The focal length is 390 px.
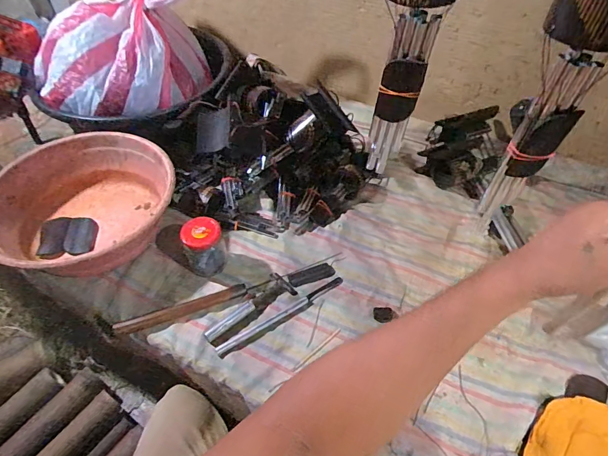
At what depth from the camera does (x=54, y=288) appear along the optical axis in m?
1.061

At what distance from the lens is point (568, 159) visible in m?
0.863

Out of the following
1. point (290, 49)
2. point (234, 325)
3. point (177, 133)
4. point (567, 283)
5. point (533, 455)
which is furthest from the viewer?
point (290, 49)

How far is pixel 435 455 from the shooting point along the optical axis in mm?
528

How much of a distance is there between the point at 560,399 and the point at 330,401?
41.6 centimetres

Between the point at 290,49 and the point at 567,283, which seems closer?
the point at 567,283

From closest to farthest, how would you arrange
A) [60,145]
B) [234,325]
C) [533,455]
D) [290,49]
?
[533,455] → [234,325] → [60,145] → [290,49]

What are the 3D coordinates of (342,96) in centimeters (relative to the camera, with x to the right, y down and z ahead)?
(9.4, -31.9, 95.2)

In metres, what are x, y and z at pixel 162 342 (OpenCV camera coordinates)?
(-0.224, 0.181, 0.621)

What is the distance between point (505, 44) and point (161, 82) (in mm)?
709

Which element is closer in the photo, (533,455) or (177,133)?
(533,455)

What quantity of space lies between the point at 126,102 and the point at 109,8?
214 mm

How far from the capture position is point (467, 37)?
0.788 metres

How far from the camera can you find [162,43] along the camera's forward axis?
817 millimetres

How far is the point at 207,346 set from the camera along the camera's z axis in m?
0.613

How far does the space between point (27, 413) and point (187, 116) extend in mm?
826

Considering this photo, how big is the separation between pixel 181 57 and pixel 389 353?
79.9 centimetres

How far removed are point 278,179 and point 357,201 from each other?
0.171 m

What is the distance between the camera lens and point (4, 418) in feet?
3.071

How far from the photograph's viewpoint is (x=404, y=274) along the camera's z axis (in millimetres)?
698

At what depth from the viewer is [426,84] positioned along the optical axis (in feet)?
2.844

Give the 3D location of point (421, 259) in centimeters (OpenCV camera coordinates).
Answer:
(21.6, 5.8, 72.5)

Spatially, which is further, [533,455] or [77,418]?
[77,418]
